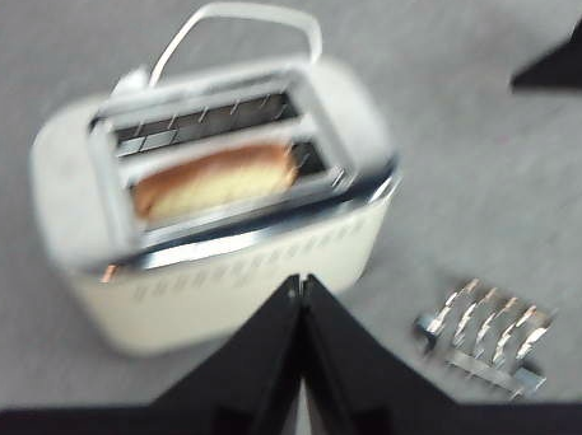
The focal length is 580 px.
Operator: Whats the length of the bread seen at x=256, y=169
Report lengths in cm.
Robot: 11.1
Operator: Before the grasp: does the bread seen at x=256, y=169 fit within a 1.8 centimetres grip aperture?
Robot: no
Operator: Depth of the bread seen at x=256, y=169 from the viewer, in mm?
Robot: 382
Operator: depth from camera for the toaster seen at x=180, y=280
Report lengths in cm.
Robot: 37.5
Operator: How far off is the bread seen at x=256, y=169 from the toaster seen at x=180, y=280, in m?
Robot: 0.087
